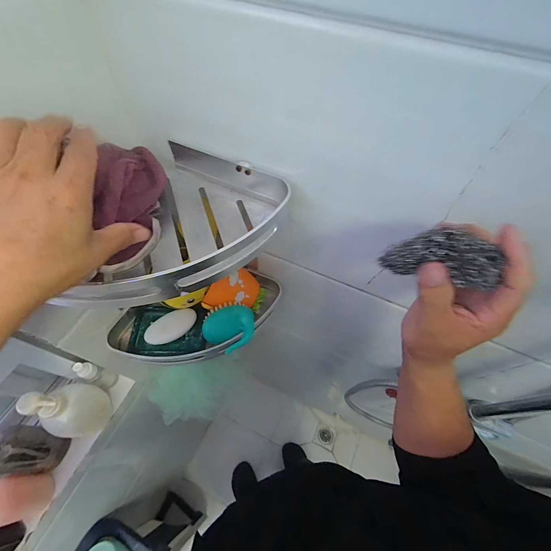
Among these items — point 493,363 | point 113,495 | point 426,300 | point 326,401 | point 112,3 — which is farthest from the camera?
point 326,401

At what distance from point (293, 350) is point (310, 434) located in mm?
411

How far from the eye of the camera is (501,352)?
40.3 centimetres

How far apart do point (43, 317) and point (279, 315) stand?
1060 millimetres

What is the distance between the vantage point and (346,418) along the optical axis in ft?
4.29

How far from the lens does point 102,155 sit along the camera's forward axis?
0.938 feet

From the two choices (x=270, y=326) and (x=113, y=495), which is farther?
(x=270, y=326)

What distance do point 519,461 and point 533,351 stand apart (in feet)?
1.93

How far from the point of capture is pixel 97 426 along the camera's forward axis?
1.740 ft

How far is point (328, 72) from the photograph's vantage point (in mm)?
259

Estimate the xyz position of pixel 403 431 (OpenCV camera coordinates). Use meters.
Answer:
(0.158, 0.193, 0.347)

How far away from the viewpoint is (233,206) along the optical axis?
34.2 cm

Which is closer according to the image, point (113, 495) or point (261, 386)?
point (113, 495)

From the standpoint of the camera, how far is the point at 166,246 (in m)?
0.31

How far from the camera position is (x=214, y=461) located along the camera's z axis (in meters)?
1.27

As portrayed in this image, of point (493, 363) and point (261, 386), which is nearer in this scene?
point (493, 363)

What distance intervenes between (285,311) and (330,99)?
3.635 ft

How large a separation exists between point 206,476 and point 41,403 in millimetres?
1088

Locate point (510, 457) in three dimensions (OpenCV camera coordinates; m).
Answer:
(0.614, 0.476, 0.733)

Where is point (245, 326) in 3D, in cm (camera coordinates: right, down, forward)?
(-4.7, 7.9, 44.0)

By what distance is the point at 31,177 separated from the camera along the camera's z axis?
0.626 ft

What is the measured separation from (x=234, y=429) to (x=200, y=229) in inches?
50.99

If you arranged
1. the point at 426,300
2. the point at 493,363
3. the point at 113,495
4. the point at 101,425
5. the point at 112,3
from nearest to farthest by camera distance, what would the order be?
the point at 426,300 < the point at 112,3 < the point at 493,363 < the point at 101,425 < the point at 113,495
